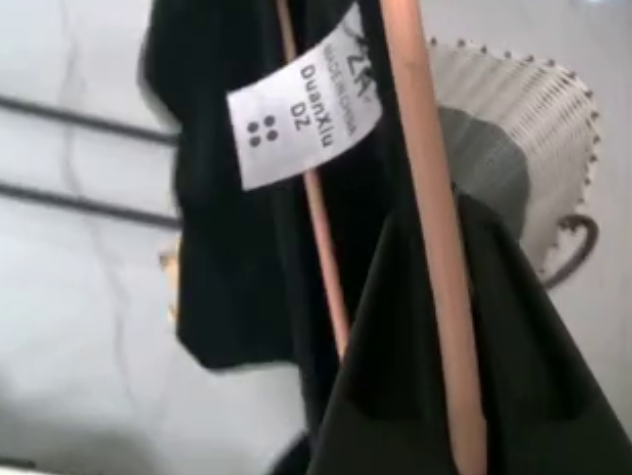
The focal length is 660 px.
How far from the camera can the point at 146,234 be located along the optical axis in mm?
1100

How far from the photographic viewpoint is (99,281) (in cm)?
106.7

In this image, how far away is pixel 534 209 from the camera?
0.874 m

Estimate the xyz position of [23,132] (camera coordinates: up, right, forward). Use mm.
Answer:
(168, -460, 1102)

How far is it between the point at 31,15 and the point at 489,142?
0.789 metres

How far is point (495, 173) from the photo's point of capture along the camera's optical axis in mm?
990

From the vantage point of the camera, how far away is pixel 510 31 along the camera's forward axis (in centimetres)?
135.3

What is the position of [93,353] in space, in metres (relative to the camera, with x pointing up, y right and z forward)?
(-0.174, -0.332, 1.039)

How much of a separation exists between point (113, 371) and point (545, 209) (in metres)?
0.677

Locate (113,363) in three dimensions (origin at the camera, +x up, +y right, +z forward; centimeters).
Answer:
(-19.0, -30.3, 104.1)

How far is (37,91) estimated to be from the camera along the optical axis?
44.22 inches

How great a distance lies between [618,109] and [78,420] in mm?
1187

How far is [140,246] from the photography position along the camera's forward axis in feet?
3.581

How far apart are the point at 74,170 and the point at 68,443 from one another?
41.7cm

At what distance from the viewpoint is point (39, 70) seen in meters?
1.134

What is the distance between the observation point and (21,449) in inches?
38.86

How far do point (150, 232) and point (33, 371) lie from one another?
26.5cm

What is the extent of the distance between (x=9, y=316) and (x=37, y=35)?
0.467m
